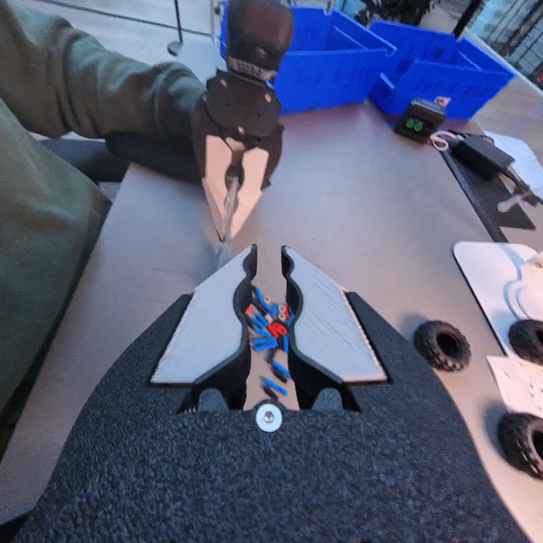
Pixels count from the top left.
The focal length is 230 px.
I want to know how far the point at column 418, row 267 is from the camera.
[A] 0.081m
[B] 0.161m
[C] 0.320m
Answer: [C] 0.320m
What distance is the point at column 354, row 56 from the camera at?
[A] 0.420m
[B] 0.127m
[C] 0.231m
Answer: [A] 0.420m
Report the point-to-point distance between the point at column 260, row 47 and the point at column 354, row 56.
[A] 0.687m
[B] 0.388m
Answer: [B] 0.388m
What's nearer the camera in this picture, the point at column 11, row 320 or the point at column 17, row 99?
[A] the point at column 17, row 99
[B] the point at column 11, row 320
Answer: [B] the point at column 11, row 320
